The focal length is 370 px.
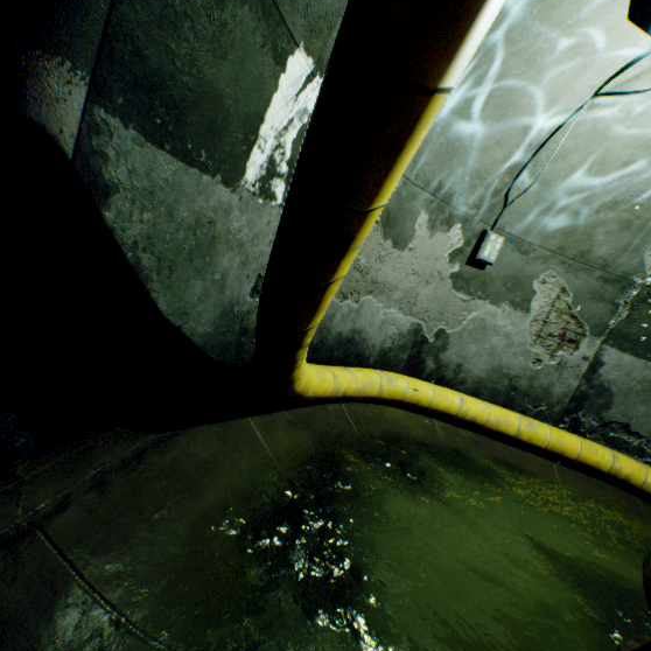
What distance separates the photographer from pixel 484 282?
5536 millimetres

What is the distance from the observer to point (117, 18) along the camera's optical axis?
4.40 feet

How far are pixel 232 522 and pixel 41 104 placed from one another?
2.43 metres

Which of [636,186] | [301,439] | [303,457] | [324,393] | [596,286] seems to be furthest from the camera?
[596,286]

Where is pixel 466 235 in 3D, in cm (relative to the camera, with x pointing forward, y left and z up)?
(522, -192, 123)

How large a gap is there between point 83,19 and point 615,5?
13.3 feet

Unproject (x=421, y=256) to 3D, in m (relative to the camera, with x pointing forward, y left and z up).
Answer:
(5.13, -1.30, 0.93)

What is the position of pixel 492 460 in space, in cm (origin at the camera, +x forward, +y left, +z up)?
(534, -239, -194)

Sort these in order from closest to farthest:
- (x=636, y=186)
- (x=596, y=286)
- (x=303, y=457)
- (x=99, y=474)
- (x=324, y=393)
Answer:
(x=99, y=474)
(x=303, y=457)
(x=324, y=393)
(x=636, y=186)
(x=596, y=286)

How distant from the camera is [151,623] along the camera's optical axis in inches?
66.1

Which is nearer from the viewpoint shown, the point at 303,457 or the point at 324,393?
the point at 303,457

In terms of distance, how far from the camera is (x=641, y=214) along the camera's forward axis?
16.5 ft

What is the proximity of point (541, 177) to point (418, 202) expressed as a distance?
1.64 metres

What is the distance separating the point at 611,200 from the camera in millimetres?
4990

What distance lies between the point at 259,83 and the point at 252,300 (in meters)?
1.67

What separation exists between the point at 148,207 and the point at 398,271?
3.67 m

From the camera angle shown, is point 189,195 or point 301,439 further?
point 301,439

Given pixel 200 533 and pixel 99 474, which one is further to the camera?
pixel 200 533

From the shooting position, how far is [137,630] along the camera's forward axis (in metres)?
1.63

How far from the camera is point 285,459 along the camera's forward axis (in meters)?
3.44

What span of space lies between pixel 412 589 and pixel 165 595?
1.81 meters

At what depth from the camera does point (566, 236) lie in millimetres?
5342

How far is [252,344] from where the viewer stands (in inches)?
145
